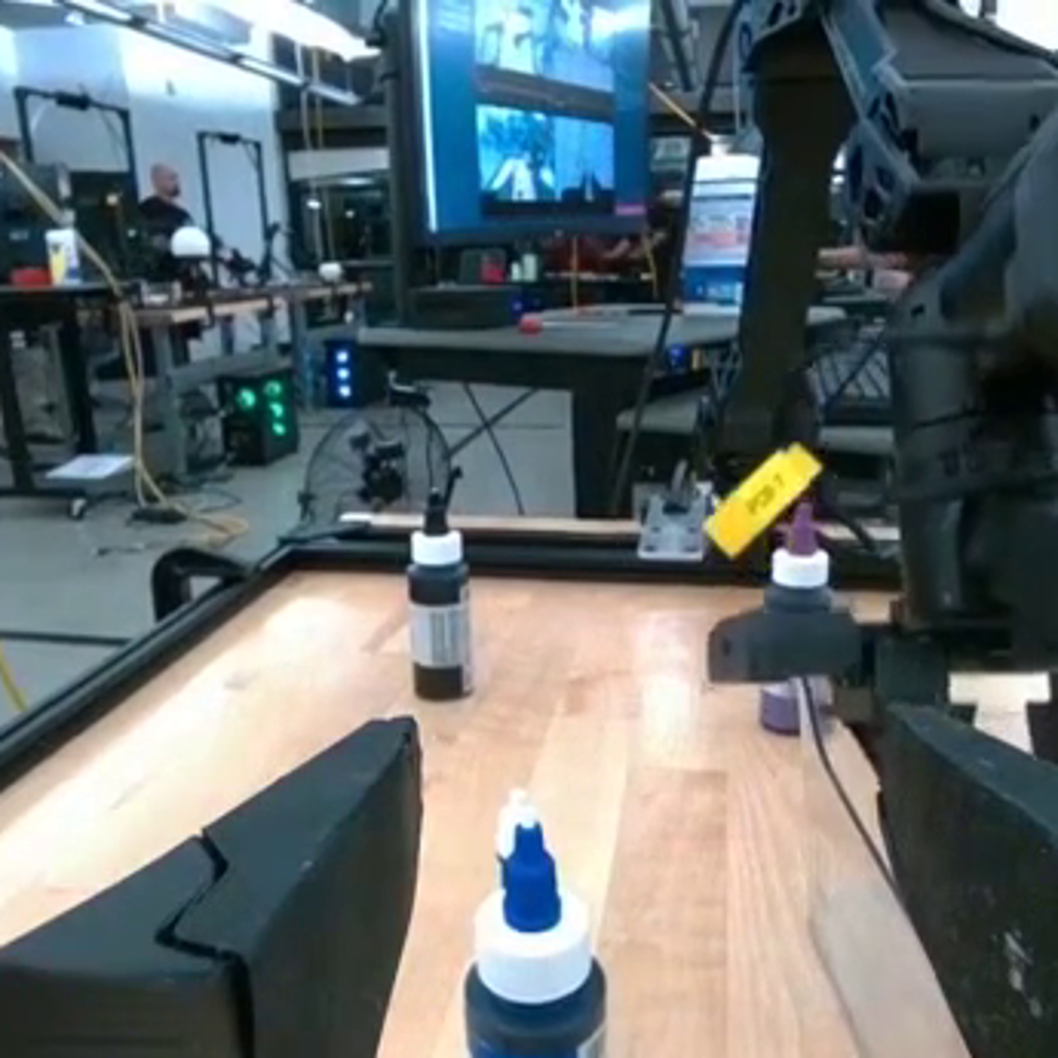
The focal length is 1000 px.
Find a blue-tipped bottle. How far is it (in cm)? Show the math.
Location: (529, 979)
Opposite edges: (473, 947), (593, 947)
Span in the image = 593 − 473 = 120 px
True span ≈ 2.8 cm
Depth = focal length × true span ÷ span in the image = 1000 × 2.8 ÷ 120 = 23.3 cm
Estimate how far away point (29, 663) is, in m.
2.542
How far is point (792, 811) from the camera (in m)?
0.449
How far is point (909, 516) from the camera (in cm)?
31.1
